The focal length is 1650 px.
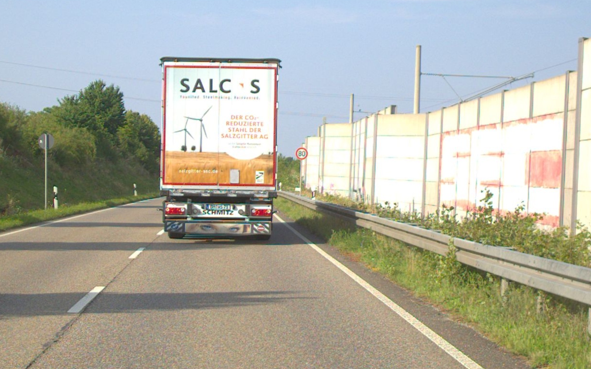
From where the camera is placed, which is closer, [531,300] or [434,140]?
[531,300]

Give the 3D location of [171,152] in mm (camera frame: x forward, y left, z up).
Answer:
(34540, 2600, 680)

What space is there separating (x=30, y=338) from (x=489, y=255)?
23.0 ft

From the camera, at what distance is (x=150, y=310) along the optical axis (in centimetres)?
1815

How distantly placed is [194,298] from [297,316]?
2483 mm

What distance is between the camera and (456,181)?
6717 cm

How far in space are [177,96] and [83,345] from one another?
21.0 m

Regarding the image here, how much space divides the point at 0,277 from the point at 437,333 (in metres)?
8.59

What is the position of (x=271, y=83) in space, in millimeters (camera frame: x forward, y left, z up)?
(34991, 521, 2123)

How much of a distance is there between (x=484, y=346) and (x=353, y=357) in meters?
1.69

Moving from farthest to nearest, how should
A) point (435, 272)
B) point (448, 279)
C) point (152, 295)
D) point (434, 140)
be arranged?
point (434, 140) > point (435, 272) > point (448, 279) > point (152, 295)

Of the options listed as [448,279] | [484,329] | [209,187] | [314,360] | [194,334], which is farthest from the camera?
[209,187]

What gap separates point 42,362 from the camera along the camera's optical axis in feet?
42.1

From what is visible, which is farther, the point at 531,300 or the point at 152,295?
the point at 152,295

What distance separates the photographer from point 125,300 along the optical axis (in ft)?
63.9

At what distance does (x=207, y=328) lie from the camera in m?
16.0

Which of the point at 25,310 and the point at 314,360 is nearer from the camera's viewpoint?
the point at 314,360

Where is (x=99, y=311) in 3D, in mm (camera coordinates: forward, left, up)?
(17755, 2120, -1364)

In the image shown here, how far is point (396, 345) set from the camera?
1496 centimetres

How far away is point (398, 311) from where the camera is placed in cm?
1872

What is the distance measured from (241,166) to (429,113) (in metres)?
45.9

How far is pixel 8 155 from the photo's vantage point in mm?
77792

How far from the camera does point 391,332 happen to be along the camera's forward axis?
16223 millimetres
